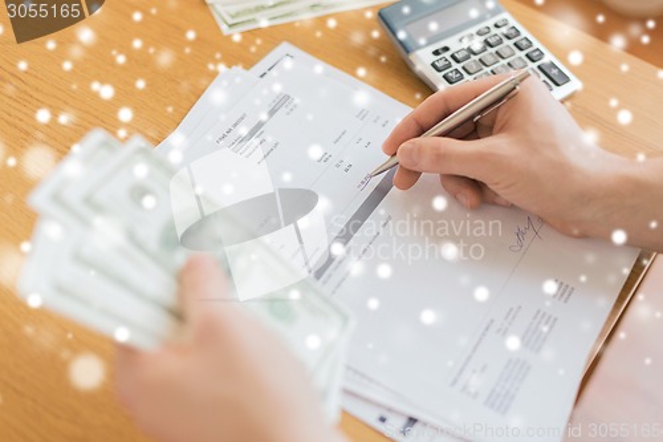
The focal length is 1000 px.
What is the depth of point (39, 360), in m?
0.59
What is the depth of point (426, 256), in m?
0.62
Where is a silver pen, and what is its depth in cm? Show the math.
Position in the image: (468, 113)
Edges: (370, 174), (529, 74)
Size in pixels = sqrt((529 - 370)^2 + (174 - 74)^2) = 188 px
Actual size: about 12.0 cm
Depth = focal length * actual size / size in pixels = 1000 * 12.0 / 188 = 63.8 cm
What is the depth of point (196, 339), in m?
0.48
